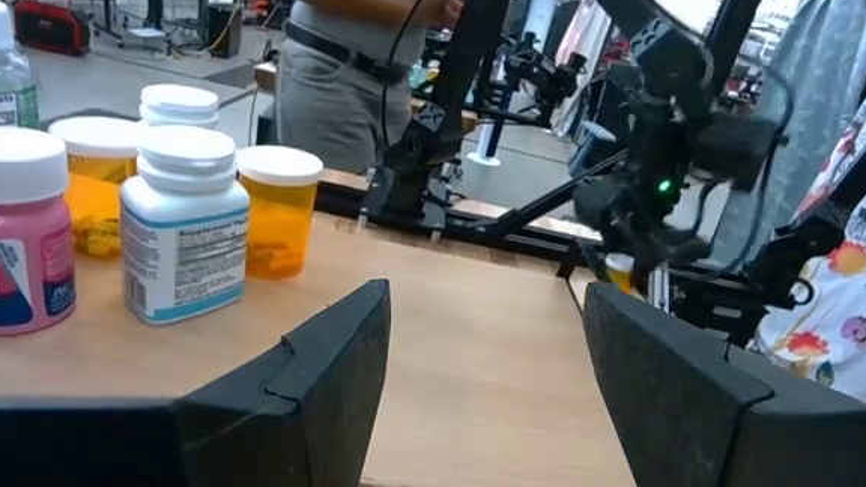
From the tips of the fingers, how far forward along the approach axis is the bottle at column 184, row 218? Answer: 10.0 cm
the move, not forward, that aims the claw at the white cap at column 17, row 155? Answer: left 17.2 cm, up 1.7 cm
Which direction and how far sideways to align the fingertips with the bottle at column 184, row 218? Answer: left 12.7 cm
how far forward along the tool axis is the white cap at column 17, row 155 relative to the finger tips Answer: 7.9 cm
